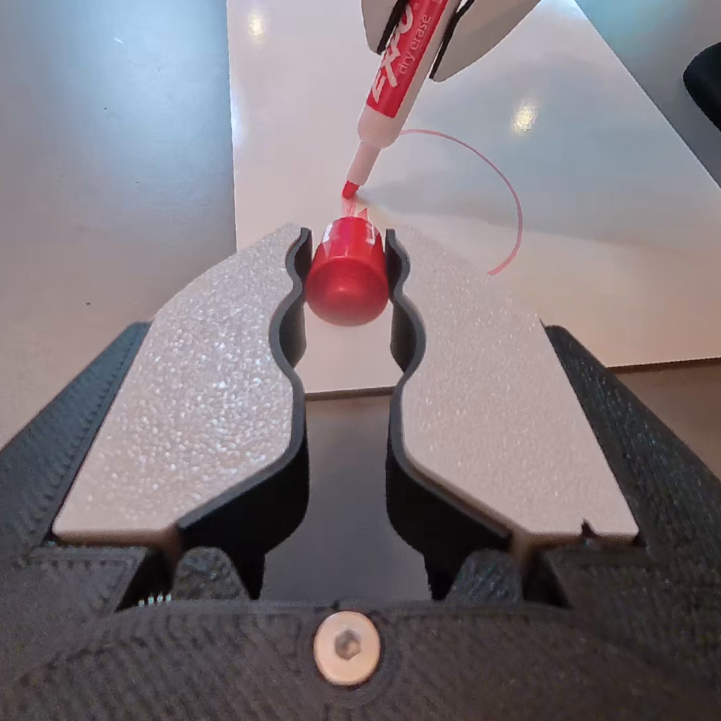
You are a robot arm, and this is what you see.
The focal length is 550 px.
The spot at pixel (709, 410) lies at roughly 7.9 inches from the camera.
From where the picture was taken, the spot at pixel (360, 509) is about 6.5 inches away.
Seen from the camera, of the spot at pixel (275, 193) and the spot at pixel (594, 59) the further one is the spot at pixel (594, 59).
